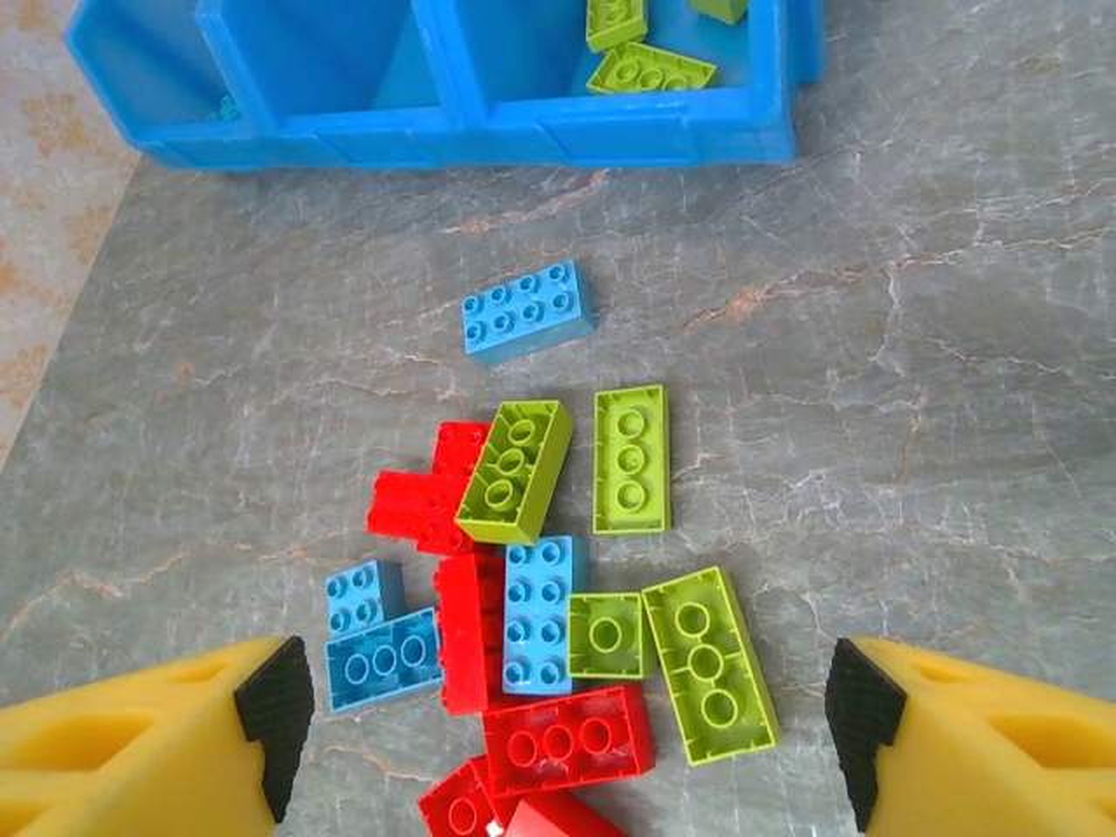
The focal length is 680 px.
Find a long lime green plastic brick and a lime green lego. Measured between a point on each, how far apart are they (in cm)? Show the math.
Long lime green plastic brick: pixel (707, 654), depth ≈ 25.6 cm
Lime green lego: pixel (633, 417), depth ≈ 30.4 cm
Difference across the image ≈ 9.2 cm
Depth difference = 30.4 − 25.6 = 4.8 cm
Distance = √(difference across the image² + depth difference²) = √(9.2² + 4.8²) = 10.4 cm
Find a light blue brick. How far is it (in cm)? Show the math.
Position in the image: (532, 313)
Edge pixels: (463, 333), (590, 293)
Span in the image = √((590 − 463)² + (333 − 293)²) = 133 px
Real span ≈ 6.7 cm
Depth = focal length × real span / span in the image = 680 × 6.7 / 133 = 34.3 cm
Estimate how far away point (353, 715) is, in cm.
33.2
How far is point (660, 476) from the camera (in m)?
0.28
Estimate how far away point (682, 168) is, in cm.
34.2
